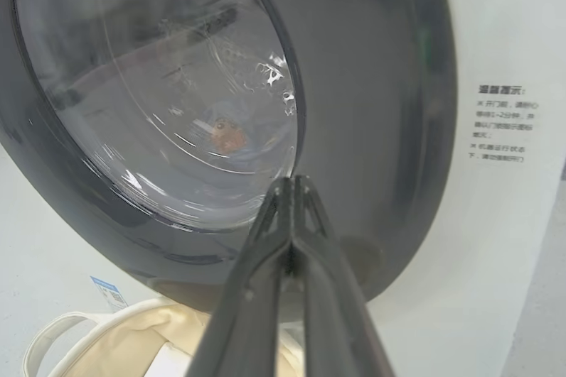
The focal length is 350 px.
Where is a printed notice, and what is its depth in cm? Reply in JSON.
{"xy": [504, 108], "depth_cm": 17.9}
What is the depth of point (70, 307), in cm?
73.9
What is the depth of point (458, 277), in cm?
24.6
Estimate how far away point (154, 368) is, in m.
0.46
